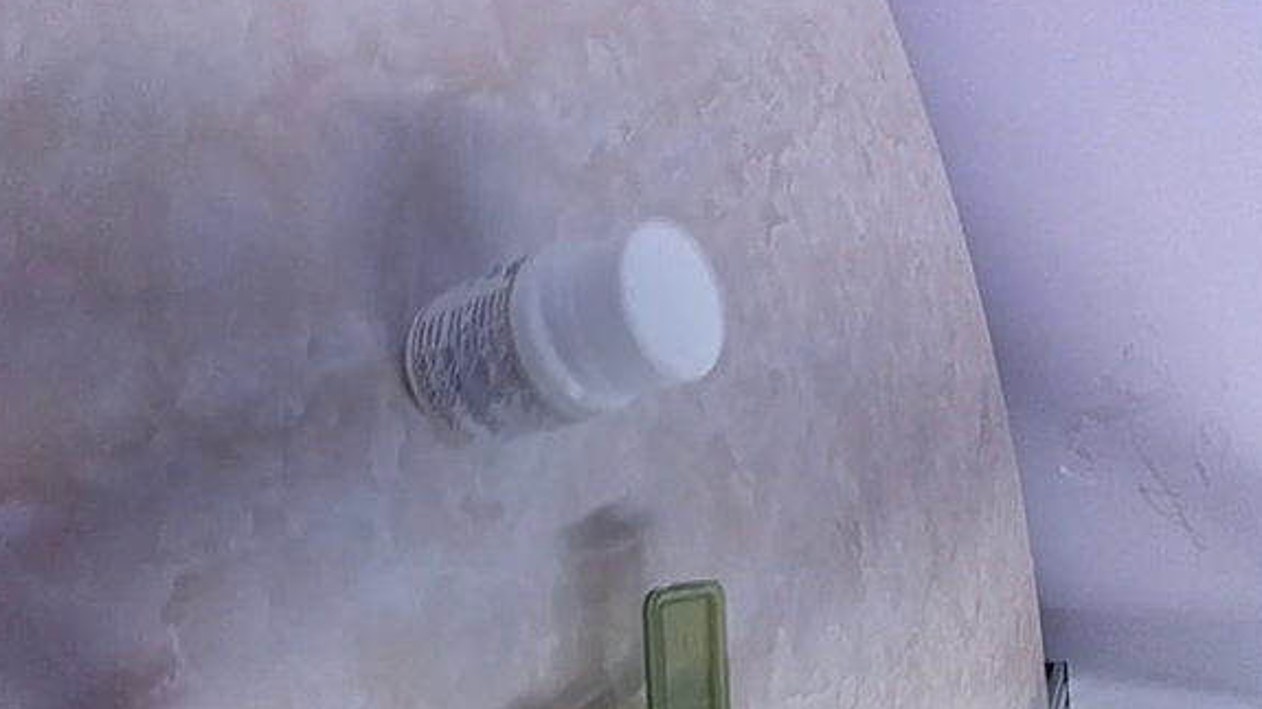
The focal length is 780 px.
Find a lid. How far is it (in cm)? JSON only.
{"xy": [683, 615], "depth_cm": 17.8}
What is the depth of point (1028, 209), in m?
0.564
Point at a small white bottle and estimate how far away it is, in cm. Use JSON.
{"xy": [547, 343], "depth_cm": 13.0}
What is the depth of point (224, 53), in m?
0.129
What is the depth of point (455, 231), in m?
0.171
